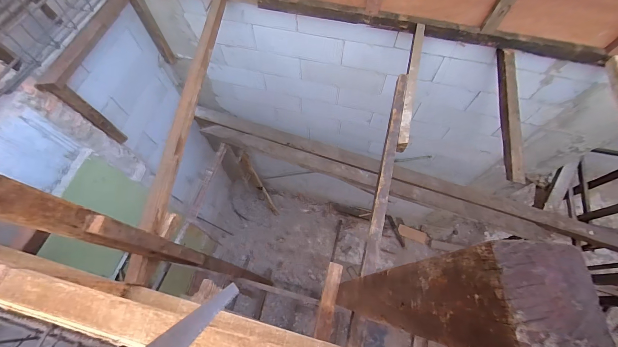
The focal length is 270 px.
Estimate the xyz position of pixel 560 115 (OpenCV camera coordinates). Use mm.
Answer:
(1496, -347, 1627)

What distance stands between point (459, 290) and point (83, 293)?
670 mm

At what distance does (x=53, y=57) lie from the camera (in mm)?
1302

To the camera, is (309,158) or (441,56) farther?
(309,158)

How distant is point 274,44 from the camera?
180.5 centimetres

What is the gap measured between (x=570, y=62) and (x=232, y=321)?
1.955 meters

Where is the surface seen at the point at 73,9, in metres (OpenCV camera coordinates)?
(-1.166, -0.814, 1.351)

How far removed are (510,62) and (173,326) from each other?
170.1cm

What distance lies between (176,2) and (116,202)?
4.376 feet

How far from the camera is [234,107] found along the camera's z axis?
2.415 meters

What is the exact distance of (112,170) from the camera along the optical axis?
1730 mm

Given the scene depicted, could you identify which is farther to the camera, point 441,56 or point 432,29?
point 441,56

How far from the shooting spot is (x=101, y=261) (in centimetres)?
163.2

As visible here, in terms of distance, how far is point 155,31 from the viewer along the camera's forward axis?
1.829m

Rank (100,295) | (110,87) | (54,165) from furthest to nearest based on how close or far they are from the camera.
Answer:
1. (110,87)
2. (54,165)
3. (100,295)

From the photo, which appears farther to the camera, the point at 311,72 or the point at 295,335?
the point at 311,72

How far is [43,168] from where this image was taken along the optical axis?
51.33 inches

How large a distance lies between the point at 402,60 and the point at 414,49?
334 mm

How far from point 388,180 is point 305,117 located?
58.74 inches

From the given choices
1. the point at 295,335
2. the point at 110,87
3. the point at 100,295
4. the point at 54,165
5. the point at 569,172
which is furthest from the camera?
the point at 569,172

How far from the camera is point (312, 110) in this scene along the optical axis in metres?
2.245

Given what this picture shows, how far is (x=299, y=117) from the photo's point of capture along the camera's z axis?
7.791 feet

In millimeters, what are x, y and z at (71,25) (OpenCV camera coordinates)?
(-1174, -735, 1353)
